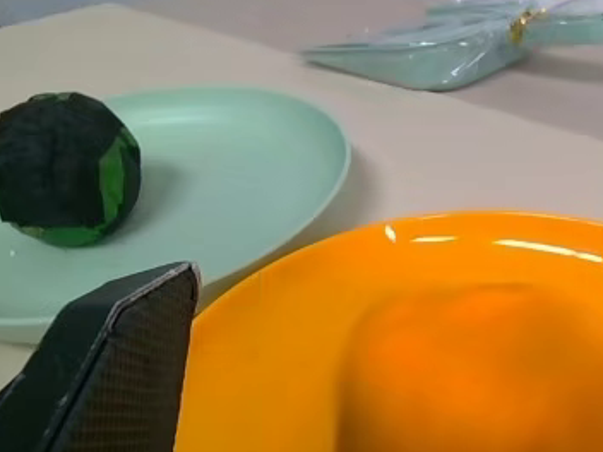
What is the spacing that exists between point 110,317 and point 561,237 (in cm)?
18.9

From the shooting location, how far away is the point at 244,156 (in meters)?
0.338

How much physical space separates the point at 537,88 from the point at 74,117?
0.260 m

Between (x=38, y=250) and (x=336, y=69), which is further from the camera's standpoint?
(x=336, y=69)

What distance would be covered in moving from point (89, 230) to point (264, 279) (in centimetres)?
9.1

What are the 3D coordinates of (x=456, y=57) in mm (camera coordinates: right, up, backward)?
(99, 108, -426)

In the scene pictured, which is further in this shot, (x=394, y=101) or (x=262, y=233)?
(x=394, y=101)

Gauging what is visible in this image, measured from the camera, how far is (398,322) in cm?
20.9

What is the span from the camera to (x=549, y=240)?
0.752 feet

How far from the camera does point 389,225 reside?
0.804ft

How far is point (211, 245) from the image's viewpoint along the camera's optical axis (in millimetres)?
271

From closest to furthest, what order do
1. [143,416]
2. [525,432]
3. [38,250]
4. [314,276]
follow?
[143,416] → [525,432] → [314,276] → [38,250]

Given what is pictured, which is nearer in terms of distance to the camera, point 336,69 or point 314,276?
point 314,276

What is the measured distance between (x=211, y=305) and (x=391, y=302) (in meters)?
0.058

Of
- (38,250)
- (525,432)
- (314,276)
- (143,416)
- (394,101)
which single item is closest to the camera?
(143,416)

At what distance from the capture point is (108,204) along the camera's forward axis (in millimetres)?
280

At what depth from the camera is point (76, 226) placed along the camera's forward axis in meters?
0.278

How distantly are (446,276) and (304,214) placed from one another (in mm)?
71

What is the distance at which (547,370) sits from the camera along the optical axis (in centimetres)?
17.4

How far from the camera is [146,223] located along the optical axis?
0.973 ft

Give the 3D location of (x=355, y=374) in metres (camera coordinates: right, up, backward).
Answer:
(0.015, -0.042, -0.189)

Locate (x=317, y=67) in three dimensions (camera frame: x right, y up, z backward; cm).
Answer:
(1.2, 10.8, -46.3)

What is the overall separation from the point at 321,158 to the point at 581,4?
11.79 inches
